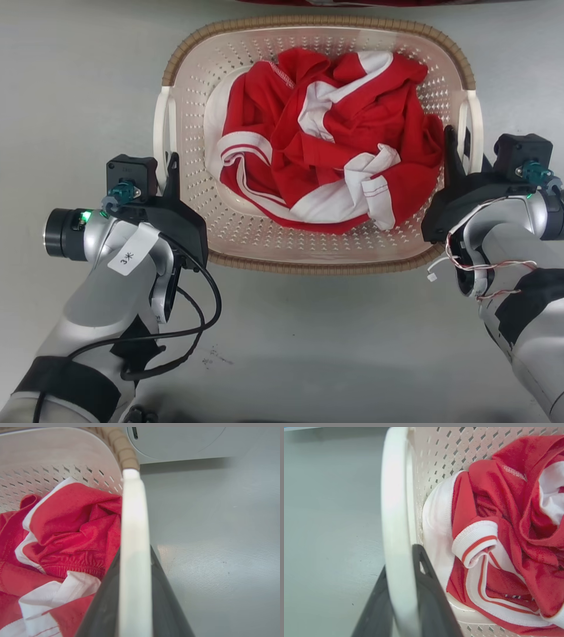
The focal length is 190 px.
How far off is pixel column 550, row 512 from whoever took this picture? No need to be exact. Spell it out.
one hundred sixty-nine millimetres
How much distance separates the camera from pixel column 518, row 509? No need to be exact. Spell it out.
one hundred eighty-six millimetres
How far into the scene is pixel column 513, row 566, counting from the camera? No need to be exact. Spell it out.
one hundred sixty-five millimetres
dist pixel column 290, row 471 to pixel column 513, row 566? No need to be exact. Spell it out.
three hundred millimetres
Of the two, pixel column 290, row 471 and pixel column 509, row 430, which one is farther back?
pixel column 290, row 471
please estimate depth for pixel column 515, row 517
No need to be exact. Spell it out.
one hundred seventy-seven millimetres
